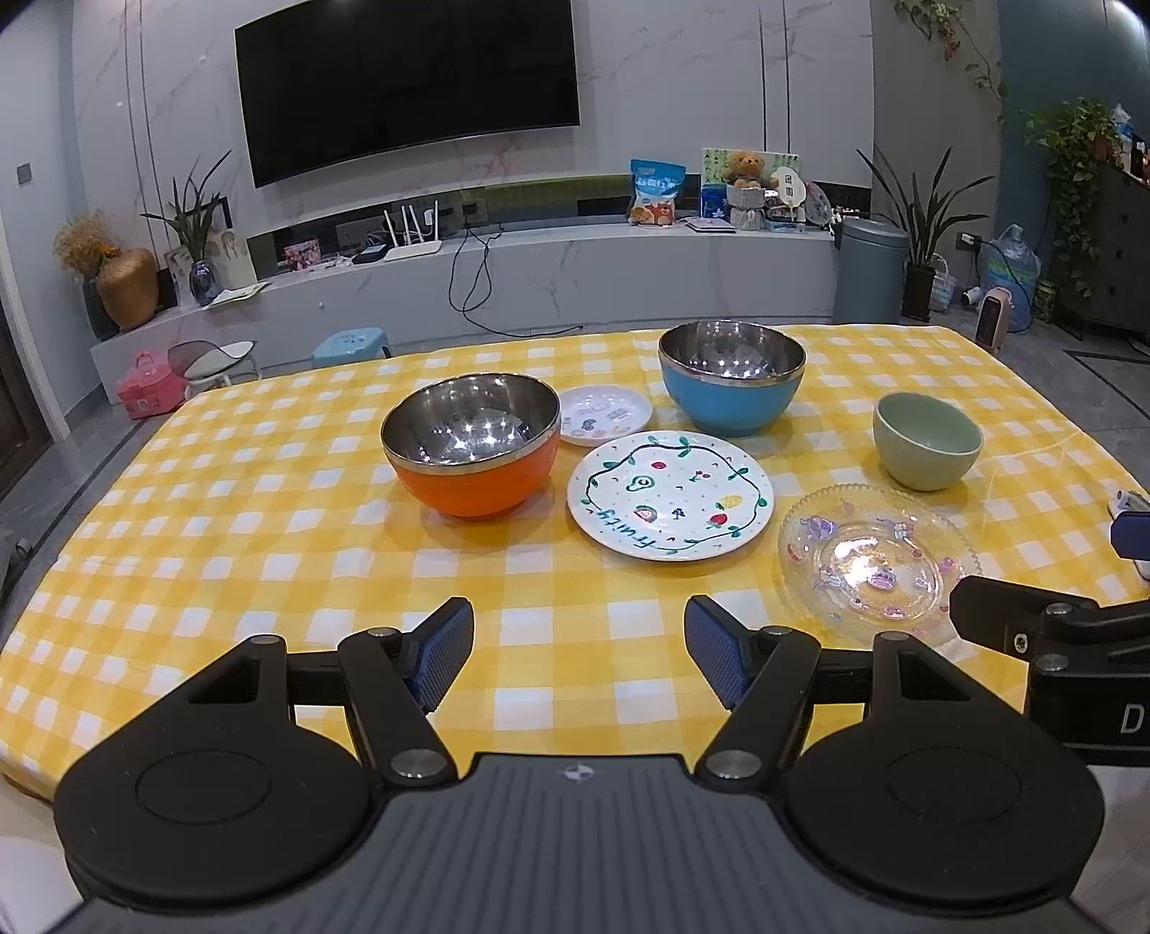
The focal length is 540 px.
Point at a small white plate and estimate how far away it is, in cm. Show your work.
Location: (652, 494)
Endpoints: (567, 496), (773, 496)
Span in the image = 773 − 567 = 206 px
Physical span ≈ 14.1 cm
Distance = focal length × physical span / span in the image = 540 × 14.1 / 206 = 37.0 cm
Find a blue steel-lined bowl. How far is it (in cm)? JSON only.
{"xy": [704, 374], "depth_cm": 37.7}
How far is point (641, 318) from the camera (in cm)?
169.3
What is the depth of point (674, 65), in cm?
138.0
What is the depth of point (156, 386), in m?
1.441
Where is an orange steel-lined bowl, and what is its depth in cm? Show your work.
Location: (468, 445)
Endpoints: (383, 445), (558, 445)
Span in the image = 558 − 383 = 175 px
Physical span ≈ 11.6 cm
Distance = focal length × physical span / span in the image = 540 × 11.6 / 175 = 35.8 cm
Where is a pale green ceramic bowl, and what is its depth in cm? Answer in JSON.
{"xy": [912, 452], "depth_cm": 32.3}
